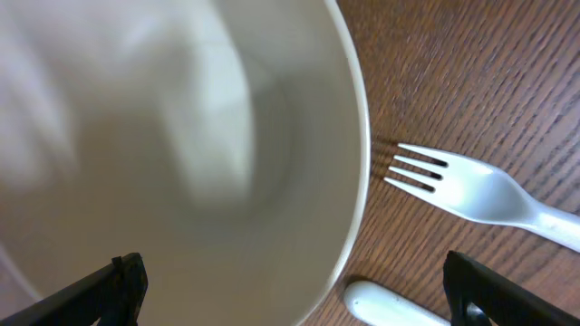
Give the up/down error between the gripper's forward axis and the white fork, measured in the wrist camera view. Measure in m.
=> up: 0.008
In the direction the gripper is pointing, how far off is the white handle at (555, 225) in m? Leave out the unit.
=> 0.023
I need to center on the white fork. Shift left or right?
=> right
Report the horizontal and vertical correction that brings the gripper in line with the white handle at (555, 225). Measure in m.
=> right: 0.105 / up: 0.001
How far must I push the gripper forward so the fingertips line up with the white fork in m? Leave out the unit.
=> 0.035
